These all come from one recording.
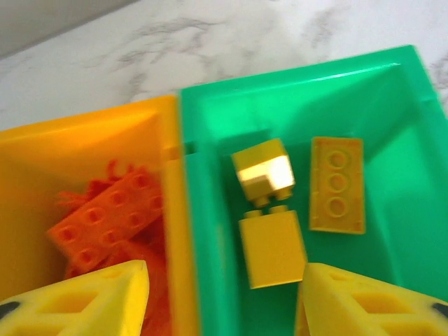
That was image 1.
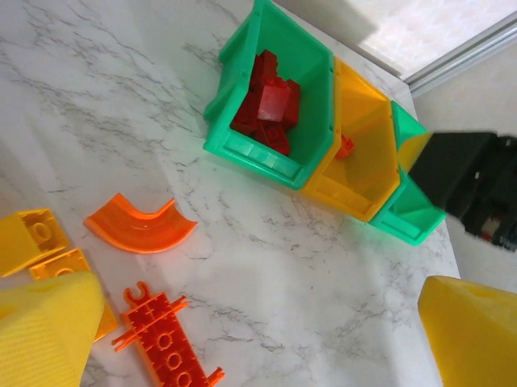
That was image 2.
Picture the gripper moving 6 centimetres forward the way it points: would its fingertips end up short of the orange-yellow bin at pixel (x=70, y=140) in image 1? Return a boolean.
True
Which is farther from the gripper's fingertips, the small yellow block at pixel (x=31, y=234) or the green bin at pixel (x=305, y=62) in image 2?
The green bin
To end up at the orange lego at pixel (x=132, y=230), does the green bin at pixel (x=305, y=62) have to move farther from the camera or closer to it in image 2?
Closer
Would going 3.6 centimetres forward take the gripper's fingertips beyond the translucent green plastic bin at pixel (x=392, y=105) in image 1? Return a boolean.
False
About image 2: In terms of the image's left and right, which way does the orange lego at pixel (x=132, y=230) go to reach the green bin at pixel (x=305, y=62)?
Right
